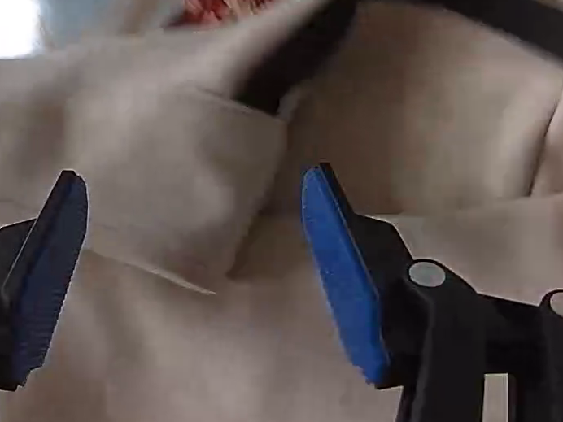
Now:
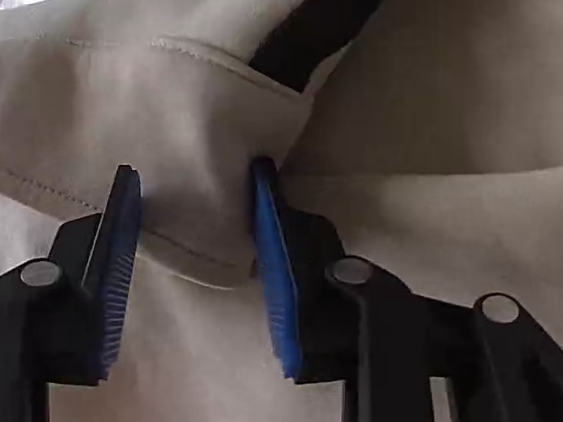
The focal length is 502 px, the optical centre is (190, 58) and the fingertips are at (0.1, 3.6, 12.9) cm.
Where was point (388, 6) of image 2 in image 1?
[340, 59]
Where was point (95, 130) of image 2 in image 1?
[86, 161]
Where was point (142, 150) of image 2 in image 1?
[133, 177]
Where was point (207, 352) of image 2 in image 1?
[179, 368]
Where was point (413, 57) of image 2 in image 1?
[354, 120]
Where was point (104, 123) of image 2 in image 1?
[95, 155]
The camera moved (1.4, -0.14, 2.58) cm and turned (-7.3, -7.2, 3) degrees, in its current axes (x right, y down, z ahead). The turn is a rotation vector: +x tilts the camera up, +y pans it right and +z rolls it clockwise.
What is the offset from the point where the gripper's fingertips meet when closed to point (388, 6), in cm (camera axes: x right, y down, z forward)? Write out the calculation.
Match in image 1: (340, 59)
Lens distortion: too large to triangulate
Estimated depth ~ 11.8 cm
Right of the camera ~ 4.9 cm
Down from the camera ~ -1.3 cm
From the fingertips = (right, down, depth) - fingertips = (4.9, -1.3, 11.8) - (0.1, 3.6, 12.9) = (4.8, -4.9, -1.1) cm
Between the fingers? no
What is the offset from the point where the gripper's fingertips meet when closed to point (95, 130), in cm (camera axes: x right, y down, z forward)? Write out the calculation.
Match in image 1: (86, 161)
Lens distortion: small
With the camera's turn undone = (86, 161) rotated by (7.3, 7.2, -3) degrees = (155, 98)
Disparity in x = 155 - 95 = 60 px
Pixels from centre = 155 - 190 = -35 px
Depth = (focal length * move right - pixels from centre * move ahead) / disparity = (502 * 1.4 - (-35) * 2.58) / 60 = (702.8 - (-90.3)) / 60 = 793.1 / 60 = 13.2 cm
Right of the camera = (x - centre x) * depth / focal length = (95 - 190) * 13.2 / 502 = -2.5 cm
Down from the camera = (y - centre y) * depth / focal length = (130 - 58) * 13.2 / 502 = 1.9 cm
From the fingertips = (right, down, depth) - fingertips = (-2.5, 1.9, 13.2) - (0.1, 3.6, 12.9) = (-2.6, -1.7, 0.3) cm
Between the fingers? maybe
